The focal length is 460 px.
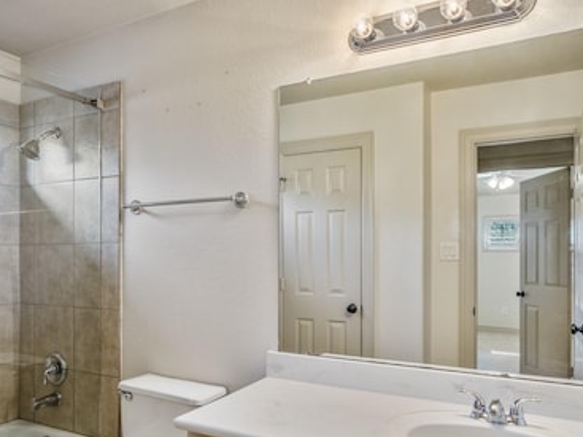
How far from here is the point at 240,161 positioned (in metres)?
1.95

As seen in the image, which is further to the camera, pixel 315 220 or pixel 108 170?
pixel 108 170

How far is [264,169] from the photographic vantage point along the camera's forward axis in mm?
1895

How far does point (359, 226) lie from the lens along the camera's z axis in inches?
66.4

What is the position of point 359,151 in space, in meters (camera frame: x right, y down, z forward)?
(0.25, -0.24, 1.71)

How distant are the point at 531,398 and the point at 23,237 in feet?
8.10

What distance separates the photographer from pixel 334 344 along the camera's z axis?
171 centimetres

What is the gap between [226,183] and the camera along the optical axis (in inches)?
77.6

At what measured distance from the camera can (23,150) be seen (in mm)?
2433

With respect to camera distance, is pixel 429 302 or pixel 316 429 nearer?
pixel 316 429

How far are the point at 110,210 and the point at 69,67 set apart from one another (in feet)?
2.79

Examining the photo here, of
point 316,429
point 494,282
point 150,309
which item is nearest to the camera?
point 316,429

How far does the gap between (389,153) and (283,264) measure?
1.91ft

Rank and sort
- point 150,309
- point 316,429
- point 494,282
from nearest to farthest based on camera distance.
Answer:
1. point 316,429
2. point 494,282
3. point 150,309

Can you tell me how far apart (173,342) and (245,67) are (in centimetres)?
125

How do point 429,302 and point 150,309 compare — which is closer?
point 429,302

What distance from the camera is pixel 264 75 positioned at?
1927 mm

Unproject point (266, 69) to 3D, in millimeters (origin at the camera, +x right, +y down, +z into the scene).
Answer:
(-108, -599, 1925)

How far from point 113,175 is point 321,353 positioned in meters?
1.36

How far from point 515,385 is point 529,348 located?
5.0 inches

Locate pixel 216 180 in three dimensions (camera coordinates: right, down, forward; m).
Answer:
(-0.33, -0.16, 2.00)

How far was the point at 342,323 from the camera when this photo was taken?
170 centimetres

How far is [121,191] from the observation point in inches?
88.2
